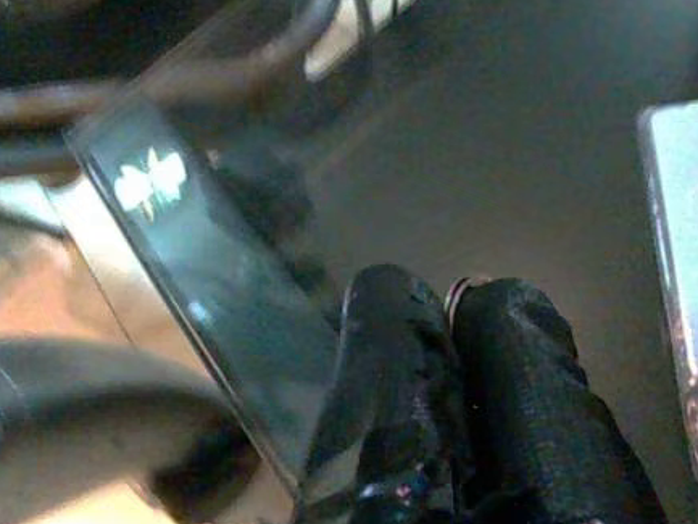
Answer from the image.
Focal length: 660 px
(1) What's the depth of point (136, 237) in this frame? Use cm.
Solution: ~24.3cm
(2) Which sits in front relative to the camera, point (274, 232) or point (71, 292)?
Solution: point (274, 232)
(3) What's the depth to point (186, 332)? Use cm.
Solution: ~22.0cm
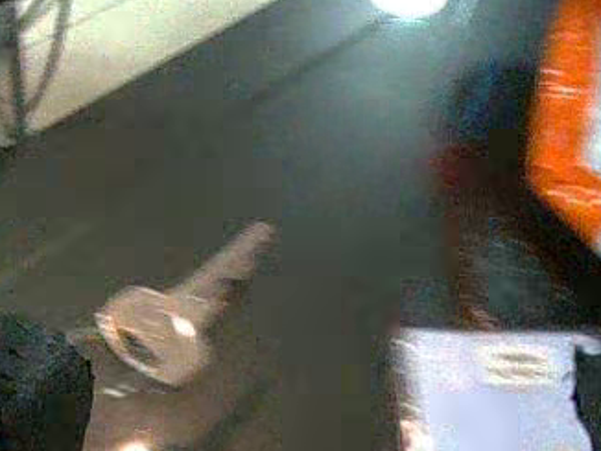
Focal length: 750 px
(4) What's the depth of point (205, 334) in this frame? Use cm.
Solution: ~19.2cm
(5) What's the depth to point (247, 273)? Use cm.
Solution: ~20.4cm
